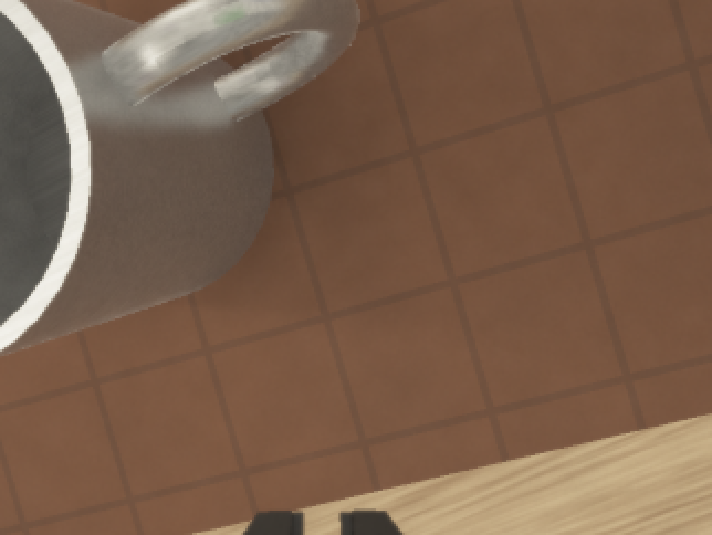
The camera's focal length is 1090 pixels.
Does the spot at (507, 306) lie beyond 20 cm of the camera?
yes
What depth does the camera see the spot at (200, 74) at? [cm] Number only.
22.4
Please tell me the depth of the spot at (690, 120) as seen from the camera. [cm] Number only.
24.1
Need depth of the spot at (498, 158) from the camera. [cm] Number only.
24.9
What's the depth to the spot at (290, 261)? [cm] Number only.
26.0
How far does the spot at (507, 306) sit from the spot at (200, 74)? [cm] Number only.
8.7
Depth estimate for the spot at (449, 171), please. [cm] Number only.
25.1
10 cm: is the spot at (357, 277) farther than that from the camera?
yes
